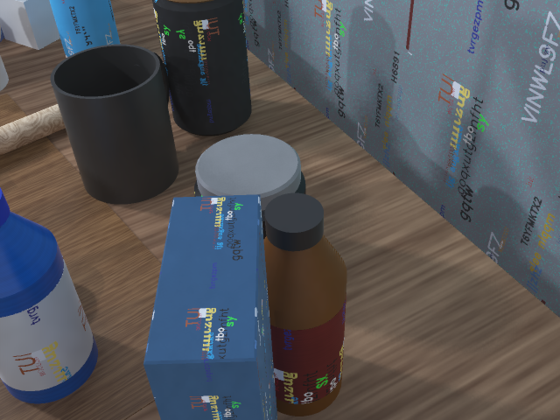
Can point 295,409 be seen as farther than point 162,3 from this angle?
No

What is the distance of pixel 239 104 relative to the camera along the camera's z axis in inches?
24.10

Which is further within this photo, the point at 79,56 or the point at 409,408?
the point at 79,56

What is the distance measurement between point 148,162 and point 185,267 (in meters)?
0.308

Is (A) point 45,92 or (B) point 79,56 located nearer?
(B) point 79,56

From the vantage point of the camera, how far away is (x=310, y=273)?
1.058ft

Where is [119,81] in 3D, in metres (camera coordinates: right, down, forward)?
(-0.145, -0.116, 0.568)

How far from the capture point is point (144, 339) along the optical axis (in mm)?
443

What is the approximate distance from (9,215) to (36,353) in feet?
0.290

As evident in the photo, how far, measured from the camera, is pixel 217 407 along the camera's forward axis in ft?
0.753

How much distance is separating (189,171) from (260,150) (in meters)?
0.155

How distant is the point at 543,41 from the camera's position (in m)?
0.493

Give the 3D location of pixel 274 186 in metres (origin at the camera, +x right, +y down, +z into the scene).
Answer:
(-0.004, -0.015, 0.417)

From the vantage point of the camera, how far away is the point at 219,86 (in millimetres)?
585

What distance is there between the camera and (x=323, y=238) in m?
0.330

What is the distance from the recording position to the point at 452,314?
451 mm

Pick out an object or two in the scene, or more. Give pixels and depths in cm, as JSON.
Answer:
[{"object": "box", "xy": [213, 314], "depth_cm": 22.5}, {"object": "bottle", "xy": [304, 305], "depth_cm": 32.6}]

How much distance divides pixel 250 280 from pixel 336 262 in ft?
0.357
